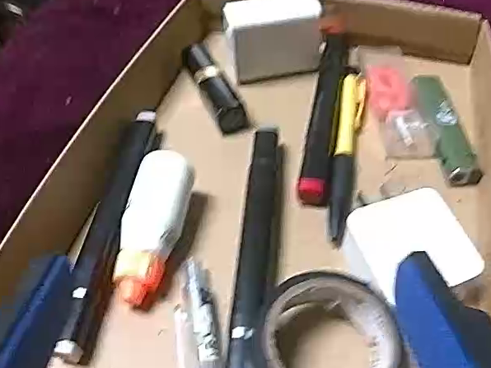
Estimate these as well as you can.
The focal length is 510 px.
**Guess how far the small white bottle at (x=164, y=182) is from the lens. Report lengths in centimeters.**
Around 22.4 cm.

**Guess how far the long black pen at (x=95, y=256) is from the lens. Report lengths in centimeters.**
Around 21.3 cm.

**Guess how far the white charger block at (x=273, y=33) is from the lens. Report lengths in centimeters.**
Around 29.2 cm.

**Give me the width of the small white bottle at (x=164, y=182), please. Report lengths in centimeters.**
Around 2.6 cm.

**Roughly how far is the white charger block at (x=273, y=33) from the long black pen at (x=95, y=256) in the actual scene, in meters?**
Around 0.161 m.

